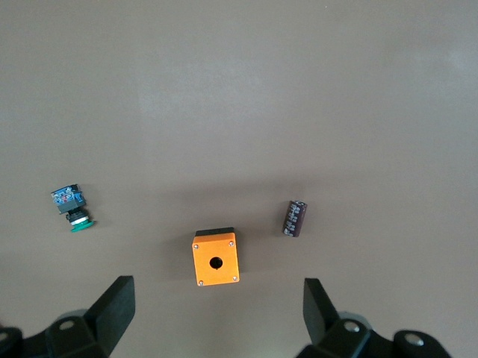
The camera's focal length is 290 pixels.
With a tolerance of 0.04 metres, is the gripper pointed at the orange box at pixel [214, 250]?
no
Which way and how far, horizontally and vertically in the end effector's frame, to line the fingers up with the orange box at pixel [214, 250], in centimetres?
Move 3.0 centimetres left and 9.3 centimetres down.
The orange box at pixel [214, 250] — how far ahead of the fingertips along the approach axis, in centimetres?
Estimated 30.8 centimetres.
